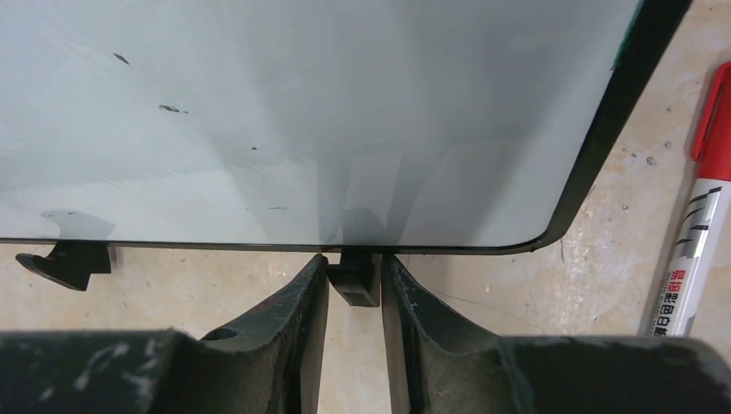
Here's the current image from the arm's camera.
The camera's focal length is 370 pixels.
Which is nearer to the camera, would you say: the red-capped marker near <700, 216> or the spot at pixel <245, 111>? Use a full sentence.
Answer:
When the red-capped marker near <700, 216> and the spot at pixel <245, 111> are compared by distance to the camera, the closer is the spot at pixel <245, 111>.
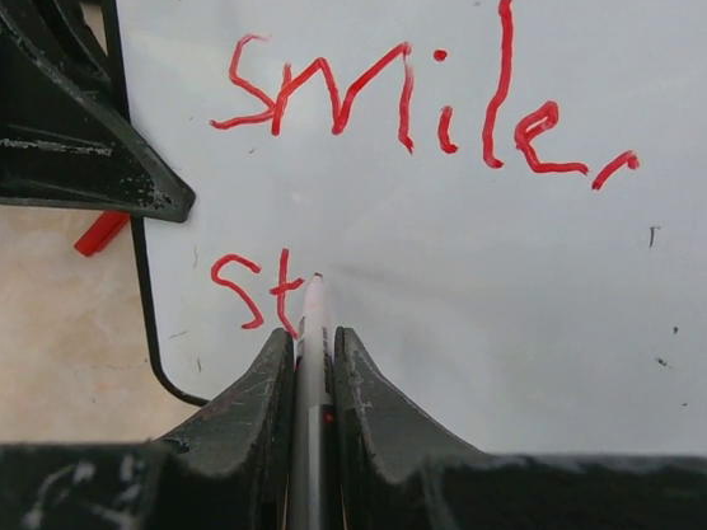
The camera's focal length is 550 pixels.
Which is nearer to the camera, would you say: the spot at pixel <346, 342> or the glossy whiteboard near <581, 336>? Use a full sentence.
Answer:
When the spot at pixel <346, 342> and the glossy whiteboard near <581, 336> are compared by distance to the camera, the closer is the spot at pixel <346, 342>.
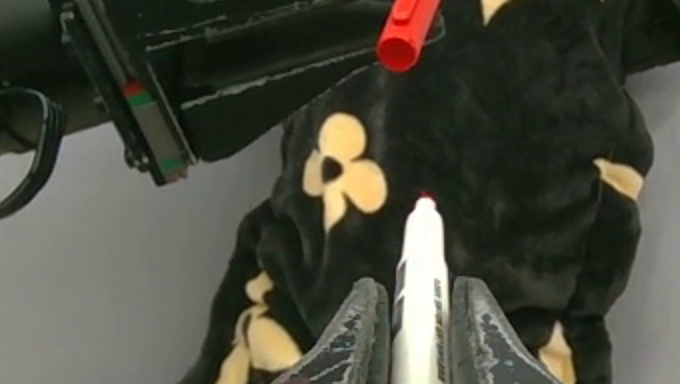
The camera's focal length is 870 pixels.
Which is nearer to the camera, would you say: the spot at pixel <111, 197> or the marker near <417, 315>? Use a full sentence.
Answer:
When the spot at pixel <111, 197> and the marker near <417, 315> are compared by distance to the camera, the closer is the marker near <417, 315>.
